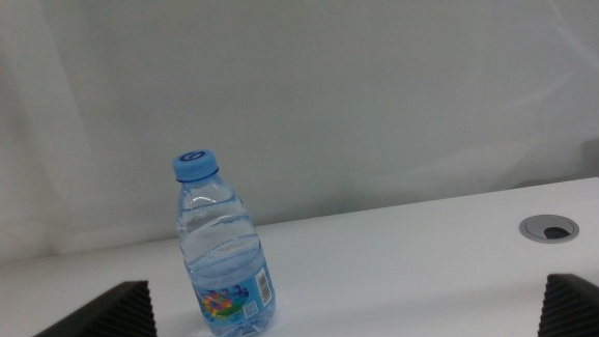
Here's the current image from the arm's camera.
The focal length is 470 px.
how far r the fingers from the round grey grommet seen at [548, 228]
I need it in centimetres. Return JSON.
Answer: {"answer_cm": 43.3}
